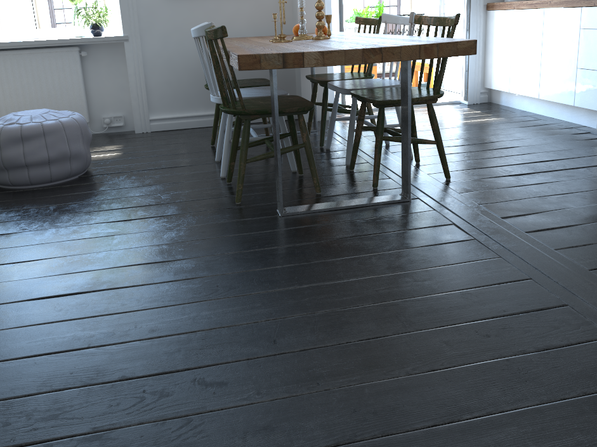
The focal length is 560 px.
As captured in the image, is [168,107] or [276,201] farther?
[168,107]

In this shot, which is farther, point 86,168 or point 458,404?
point 86,168

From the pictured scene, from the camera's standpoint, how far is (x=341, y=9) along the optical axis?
172 inches

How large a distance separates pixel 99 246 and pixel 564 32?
344cm

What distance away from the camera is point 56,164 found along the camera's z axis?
3094 millimetres

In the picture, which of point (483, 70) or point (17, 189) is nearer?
point (17, 189)

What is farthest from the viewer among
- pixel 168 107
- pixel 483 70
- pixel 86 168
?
pixel 483 70

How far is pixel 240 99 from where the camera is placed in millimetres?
2521

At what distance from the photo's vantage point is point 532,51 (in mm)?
4223

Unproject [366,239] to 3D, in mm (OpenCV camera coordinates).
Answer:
(264, 60, 2190)

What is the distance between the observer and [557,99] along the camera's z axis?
4033 millimetres

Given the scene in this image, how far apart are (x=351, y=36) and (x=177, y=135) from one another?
167 centimetres

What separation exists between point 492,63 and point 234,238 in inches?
138

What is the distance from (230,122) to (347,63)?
101 cm

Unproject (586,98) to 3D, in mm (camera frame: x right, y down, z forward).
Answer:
(1965, -850, 3752)

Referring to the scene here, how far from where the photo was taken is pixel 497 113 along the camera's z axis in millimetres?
4524

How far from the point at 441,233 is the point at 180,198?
1.29 meters

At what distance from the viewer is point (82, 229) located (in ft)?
7.99

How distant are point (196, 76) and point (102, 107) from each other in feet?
2.65

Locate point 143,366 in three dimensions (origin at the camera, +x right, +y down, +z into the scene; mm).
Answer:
(-399, 365, 1478)

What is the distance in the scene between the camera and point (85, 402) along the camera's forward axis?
1358mm

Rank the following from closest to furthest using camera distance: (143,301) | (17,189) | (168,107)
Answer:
1. (143,301)
2. (17,189)
3. (168,107)

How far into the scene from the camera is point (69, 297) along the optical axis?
186 centimetres
